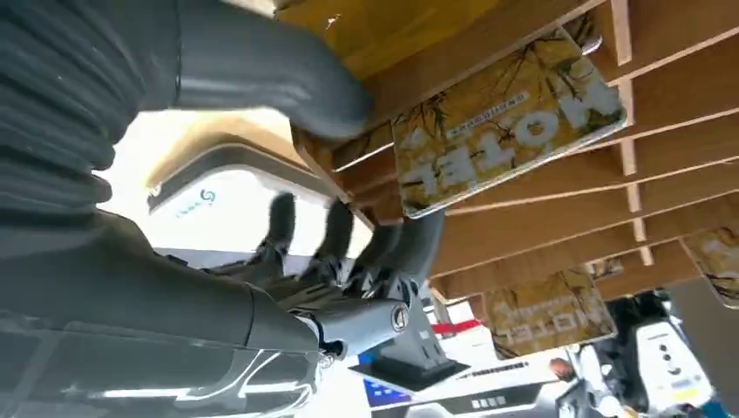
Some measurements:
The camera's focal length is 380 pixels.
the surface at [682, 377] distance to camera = 1.65 m.
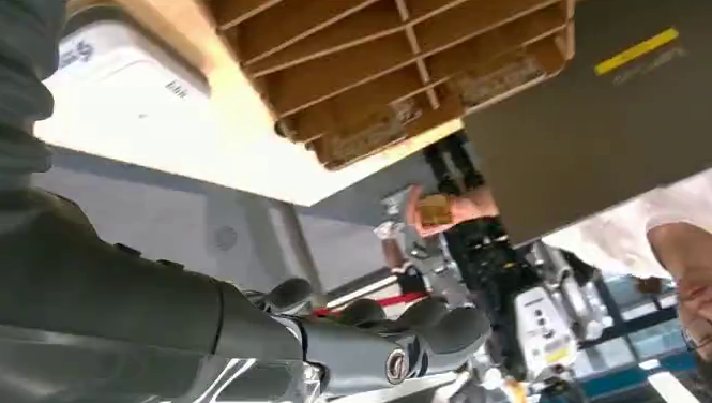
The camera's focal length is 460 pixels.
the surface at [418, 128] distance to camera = 0.34 m.
